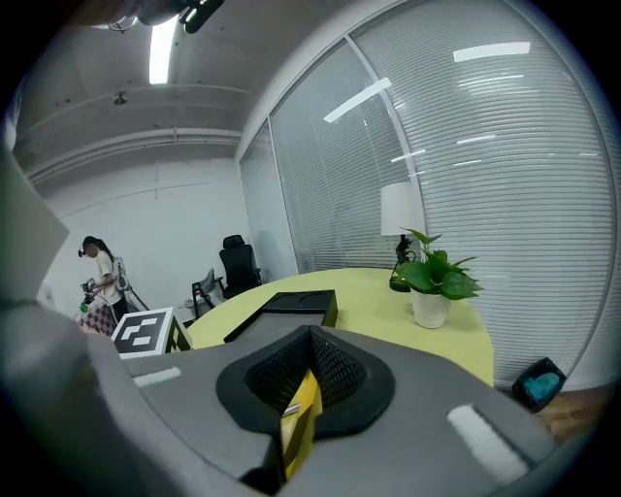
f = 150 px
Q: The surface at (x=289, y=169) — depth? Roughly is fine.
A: 1.22 m
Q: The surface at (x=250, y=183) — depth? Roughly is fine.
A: 1.89 m
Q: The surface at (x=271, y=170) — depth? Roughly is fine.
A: 1.44 m
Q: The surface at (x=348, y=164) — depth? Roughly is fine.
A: 0.81 m
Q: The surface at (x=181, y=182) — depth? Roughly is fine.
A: 1.72 m
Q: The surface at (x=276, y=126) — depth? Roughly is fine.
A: 1.22 m
